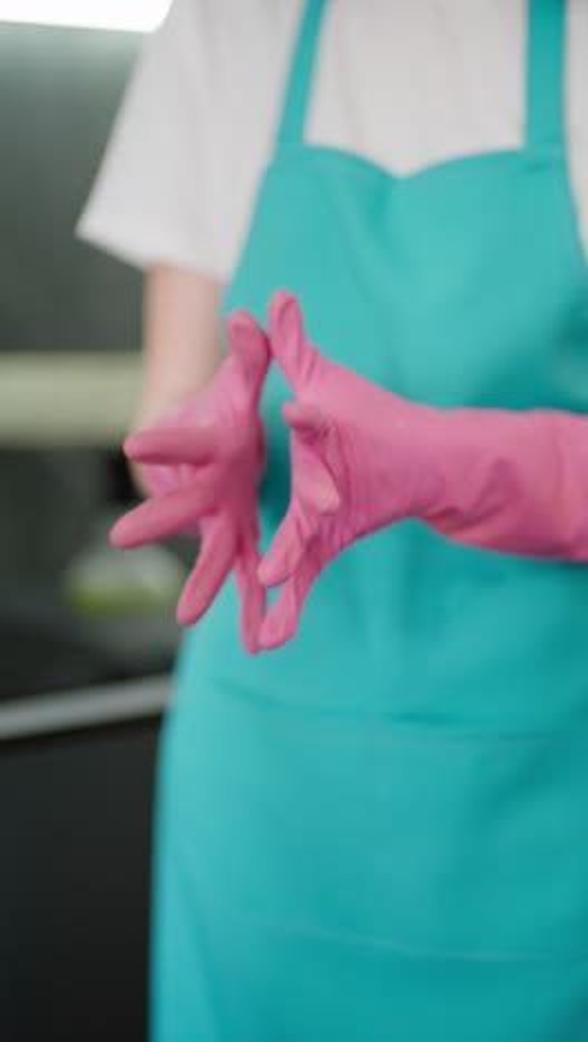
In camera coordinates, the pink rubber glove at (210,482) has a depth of 1.198 meters.
